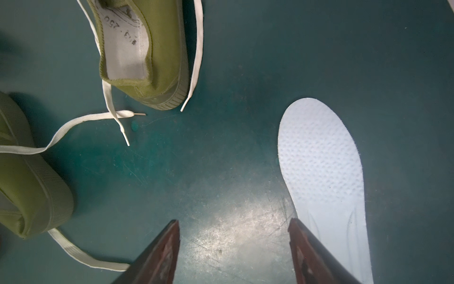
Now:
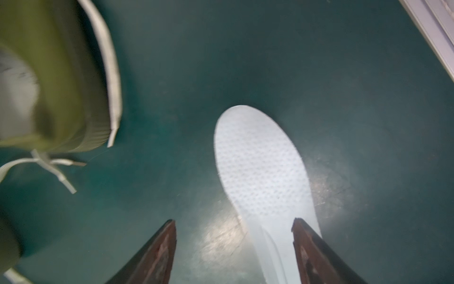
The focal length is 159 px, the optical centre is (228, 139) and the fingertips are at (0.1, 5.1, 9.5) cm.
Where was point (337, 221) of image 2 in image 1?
[381, 221]
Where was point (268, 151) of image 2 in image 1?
[328, 143]
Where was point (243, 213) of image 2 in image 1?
[294, 195]
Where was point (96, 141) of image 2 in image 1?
[174, 103]
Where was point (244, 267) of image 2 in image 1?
[279, 250]
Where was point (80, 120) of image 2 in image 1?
[174, 80]
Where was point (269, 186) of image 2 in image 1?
[322, 175]
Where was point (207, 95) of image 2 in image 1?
[279, 84]
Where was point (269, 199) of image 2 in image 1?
[320, 187]
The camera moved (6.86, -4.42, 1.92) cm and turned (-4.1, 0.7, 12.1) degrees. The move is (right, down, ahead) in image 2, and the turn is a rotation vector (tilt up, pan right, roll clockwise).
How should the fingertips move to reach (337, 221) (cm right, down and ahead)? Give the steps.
Match in image 1: (381, 221)
Lens distortion: small
With the camera's turn undone = (381, 221) rotated by (4.1, -0.7, -12.1) degrees = (385, 174)
Shift in x = 385 - 337 = 48 px
Pixels from centre = 385 - 228 = 157 px
Depth = (focal length · move right - pixels from centre · move ahead) / shift = (159 · 6.86 - 157 · 1.92) / 48 = (1090.74 - 301.44) / 48 = 789.3 / 48 = 16.4 cm
Right of the camera ≈ 11.3 cm
Down from the camera ≈ 7.9 cm
Offset = (right, down, depth) - fingertips = (11.3, 7.9, 16.4) - (0.1, 5.1, 9.5) = (11.2, 2.8, 6.9) cm
Between the fingers? no
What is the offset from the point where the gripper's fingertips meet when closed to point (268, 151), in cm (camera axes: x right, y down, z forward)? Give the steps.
Match in image 1: (328, 143)
Lens distortion: small
With the camera's turn undone = (328, 143) rotated by (4.1, -0.7, -12.1) degrees = (323, 111)
Shift in x = 323 - 268 = 55 px
Pixels from centre = 323 - 228 = 95 px
Depth = (focal length · move right - pixels from centre · move ahead) / shift = (159 · 6.86 - 95 · 1.92) / 55 = (1090.74 - 182.4) / 55 = 908.34 / 55 = 16.5 cm
Right of the camera = (x - centre x) · depth / focal length = (268 - 228) · 16.5 / 159 = 4.2 cm
Down from the camera = (y - centre y) · depth / focal length = (151 - 139) · 16.5 / 159 = 1.2 cm
Offset = (right, down, depth) - fingertips = (4.2, 1.2, 16.5) - (0.1, 5.1, 9.5) = (4.1, -3.9, 7.0) cm
Between the fingers? no
